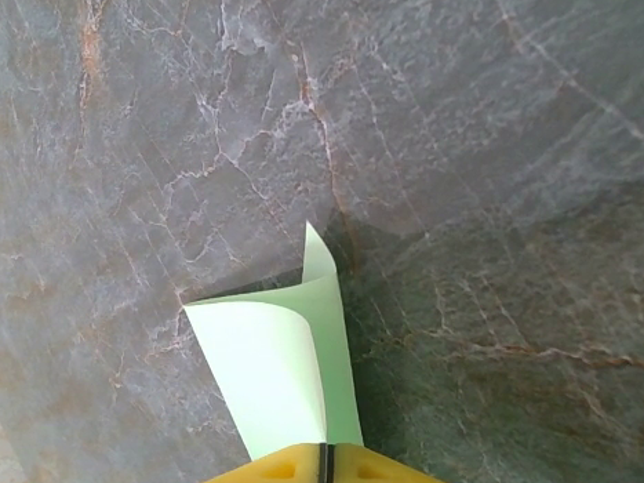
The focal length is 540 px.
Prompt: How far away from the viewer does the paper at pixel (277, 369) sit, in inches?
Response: 5.1 in

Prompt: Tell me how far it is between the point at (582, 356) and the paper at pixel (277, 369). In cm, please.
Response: 7.4 cm

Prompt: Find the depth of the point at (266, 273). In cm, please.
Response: 12.6 cm

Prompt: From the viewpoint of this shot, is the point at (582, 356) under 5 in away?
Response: yes

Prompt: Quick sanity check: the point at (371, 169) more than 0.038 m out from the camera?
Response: yes

